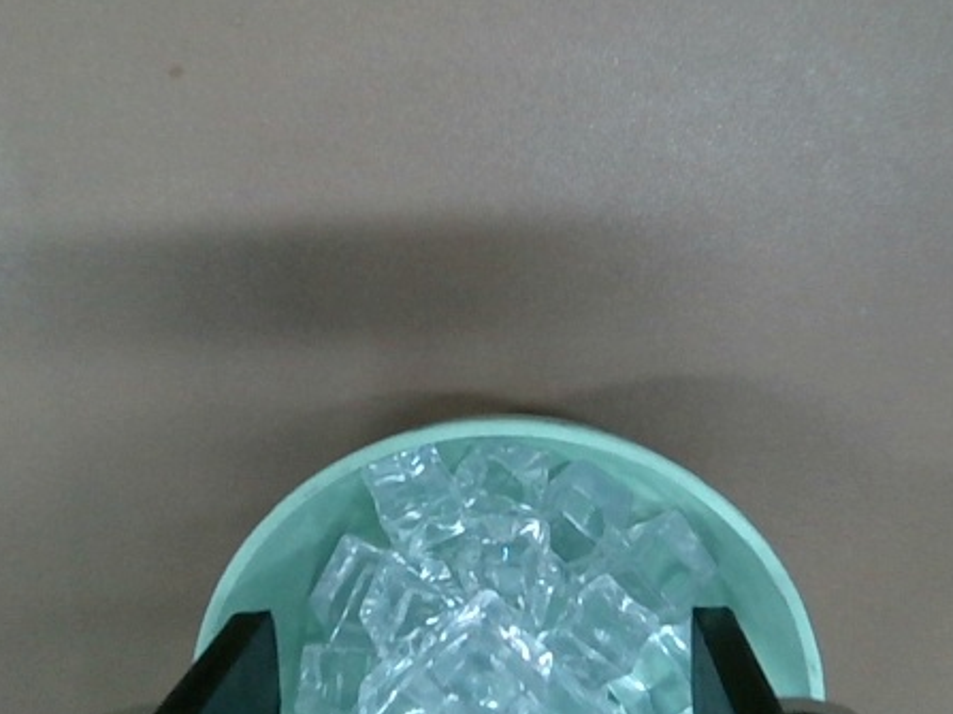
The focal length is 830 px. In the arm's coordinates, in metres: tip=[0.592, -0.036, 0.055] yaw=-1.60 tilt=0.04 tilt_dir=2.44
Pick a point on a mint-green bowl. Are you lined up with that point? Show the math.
Mint-green bowl: at (267, 559)
Going straight down, the gripper lands at: (494, 563)
Offset right in the image ≈ -0.047 m
Offset up in the image ≈ 0.011 m
Image right, in the arm's axes = (cos(yaw), sin(yaw)) = (cos(-1.60), sin(-1.60)) = (-0.029, -1.000)
Image up, in the arm's axes = (-sin(yaw), cos(yaw)) = (1.000, -0.029)
Move = offset right * image right + offset up * image up = -0.047 * (-0.029, -1.000) + 0.011 * (1.000, -0.029) = (0.012, 0.047) m
Target = tip + move = (0.592, -0.036) + (0.012, 0.047) = (0.604, 0.011) m
Distance to move = sqrt(0.012^2 + 0.047^2) = 0.049 m
Lined up (within 0.02 m)? 0.049 >= 0.02, so no
